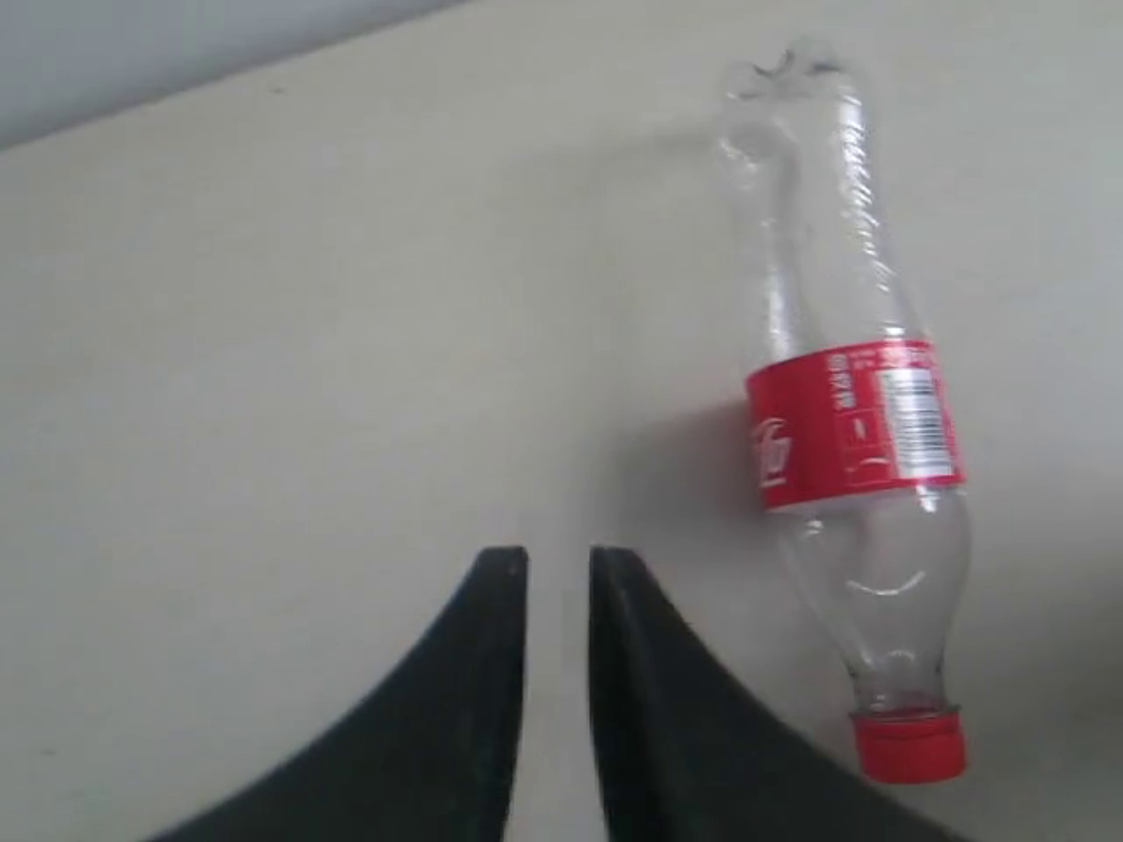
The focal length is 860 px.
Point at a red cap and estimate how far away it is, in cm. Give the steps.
Pixel: (922, 749)
Edges: (858, 751), (963, 747)
Size in pixels = sqrt((963 - 858)^2 + (751 - 747)^2) = 105 px
Actual size ≈ 3.0 cm
Depth = focal length * actual size / size in pixels = 860 * 3.0 / 105 = 24.6 cm
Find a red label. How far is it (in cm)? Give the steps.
Pixel: (851, 420)
Edges: (843, 348), (863, 492)
Size in pixels = sqrt((863 - 843)^2 + (492 - 348)^2) = 145 px
Actual size ≈ 4.5 cm
Depth = focal length * actual size / size in pixels = 860 * 4.5 / 145 = 26.7 cm
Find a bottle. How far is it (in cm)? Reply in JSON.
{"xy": [860, 469], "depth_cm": 25.7}
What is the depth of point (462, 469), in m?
0.319
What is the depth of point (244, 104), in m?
0.358
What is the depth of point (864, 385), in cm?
26.5
